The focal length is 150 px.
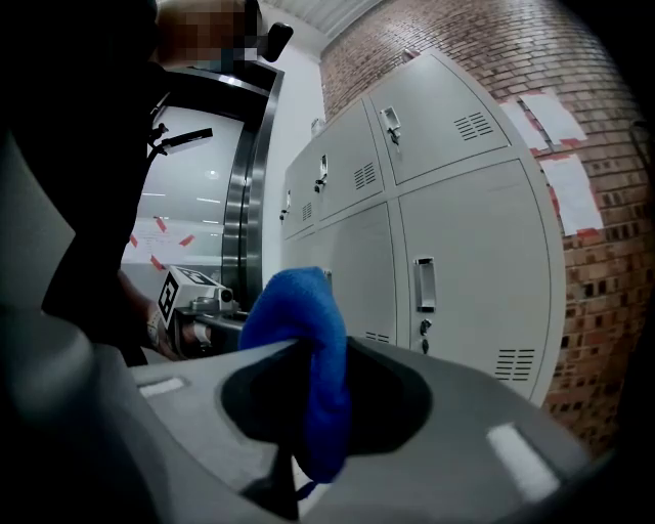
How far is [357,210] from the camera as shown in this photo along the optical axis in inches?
16.35

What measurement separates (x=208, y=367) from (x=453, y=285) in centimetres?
33.5

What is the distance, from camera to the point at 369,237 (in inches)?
15.07

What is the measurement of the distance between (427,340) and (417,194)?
11.87 inches

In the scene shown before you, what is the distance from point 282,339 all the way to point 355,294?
0.33 meters

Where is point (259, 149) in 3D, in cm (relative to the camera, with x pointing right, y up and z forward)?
(-41.9, 67.3, 77.6)

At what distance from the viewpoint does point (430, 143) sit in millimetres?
257

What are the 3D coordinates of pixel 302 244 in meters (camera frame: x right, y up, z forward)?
(-0.108, 0.068, 0.633)

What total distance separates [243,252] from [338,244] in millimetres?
569

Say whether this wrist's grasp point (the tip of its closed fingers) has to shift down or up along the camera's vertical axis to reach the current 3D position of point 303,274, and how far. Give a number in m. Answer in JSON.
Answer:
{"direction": "up", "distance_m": 0.044}

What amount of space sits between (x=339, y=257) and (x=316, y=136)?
59.2cm

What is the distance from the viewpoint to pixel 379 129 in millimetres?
358

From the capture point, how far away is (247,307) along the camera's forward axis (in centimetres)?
68.5

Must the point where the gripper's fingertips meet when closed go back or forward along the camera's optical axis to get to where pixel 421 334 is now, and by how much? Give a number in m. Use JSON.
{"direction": "forward", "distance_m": 0.163}

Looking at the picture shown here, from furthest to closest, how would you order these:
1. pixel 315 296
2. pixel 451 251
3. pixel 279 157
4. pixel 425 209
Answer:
pixel 279 157 → pixel 425 209 → pixel 451 251 → pixel 315 296

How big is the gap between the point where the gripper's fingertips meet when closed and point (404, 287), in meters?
0.26

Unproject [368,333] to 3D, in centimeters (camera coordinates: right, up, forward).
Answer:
(10.4, -18.6, 36.8)

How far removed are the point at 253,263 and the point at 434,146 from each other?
803 millimetres

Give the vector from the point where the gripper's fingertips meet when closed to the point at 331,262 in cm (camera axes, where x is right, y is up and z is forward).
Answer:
(1.5, 4.7, 38.3)

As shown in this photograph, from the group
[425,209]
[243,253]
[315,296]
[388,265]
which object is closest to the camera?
[315,296]

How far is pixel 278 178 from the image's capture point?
0.84 meters

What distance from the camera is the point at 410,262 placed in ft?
0.99

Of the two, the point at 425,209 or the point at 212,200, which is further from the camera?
the point at 212,200

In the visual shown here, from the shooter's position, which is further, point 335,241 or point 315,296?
point 335,241

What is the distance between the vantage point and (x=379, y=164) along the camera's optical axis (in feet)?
1.19

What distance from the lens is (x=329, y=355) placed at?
8.5 cm
